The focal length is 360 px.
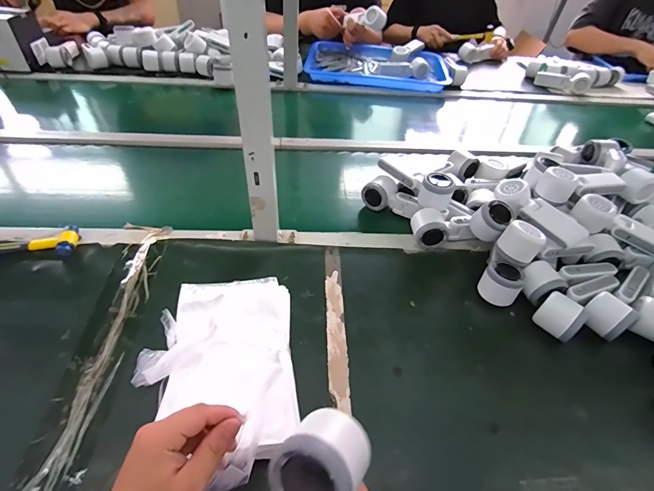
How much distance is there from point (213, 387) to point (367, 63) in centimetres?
120.5

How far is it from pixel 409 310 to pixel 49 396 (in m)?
0.49

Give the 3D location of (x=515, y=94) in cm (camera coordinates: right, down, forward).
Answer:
(62.3, -49.6, 120.1)

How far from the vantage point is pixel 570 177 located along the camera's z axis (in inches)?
25.49

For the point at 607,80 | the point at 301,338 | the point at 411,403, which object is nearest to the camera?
the point at 411,403

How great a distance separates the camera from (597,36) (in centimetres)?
143.6

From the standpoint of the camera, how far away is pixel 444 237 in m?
0.65

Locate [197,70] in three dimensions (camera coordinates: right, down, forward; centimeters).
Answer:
(-39.9, -54.1, 112.6)

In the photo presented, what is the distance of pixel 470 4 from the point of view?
1.56 meters

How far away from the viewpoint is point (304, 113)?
157.7 cm

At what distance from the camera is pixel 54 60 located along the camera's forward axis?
44.35 inches

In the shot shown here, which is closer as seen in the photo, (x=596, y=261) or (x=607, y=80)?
(x=596, y=261)

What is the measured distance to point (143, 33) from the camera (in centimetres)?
115.5

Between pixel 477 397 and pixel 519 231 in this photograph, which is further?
pixel 519 231

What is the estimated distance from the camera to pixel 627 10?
57.64 inches

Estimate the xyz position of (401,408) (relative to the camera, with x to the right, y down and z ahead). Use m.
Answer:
(0.094, 0.206, 0.460)

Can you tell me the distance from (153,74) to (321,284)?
3.187 ft

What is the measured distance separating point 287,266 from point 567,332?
16.77 inches

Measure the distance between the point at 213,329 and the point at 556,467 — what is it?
17.26 inches

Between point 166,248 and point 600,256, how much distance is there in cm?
72.3

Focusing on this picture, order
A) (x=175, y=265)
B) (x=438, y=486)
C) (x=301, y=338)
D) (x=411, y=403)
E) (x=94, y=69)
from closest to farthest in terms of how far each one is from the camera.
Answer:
(x=438, y=486) < (x=411, y=403) < (x=301, y=338) < (x=175, y=265) < (x=94, y=69)

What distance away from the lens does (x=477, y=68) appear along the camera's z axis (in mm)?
1486

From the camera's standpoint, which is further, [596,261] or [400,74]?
[400,74]
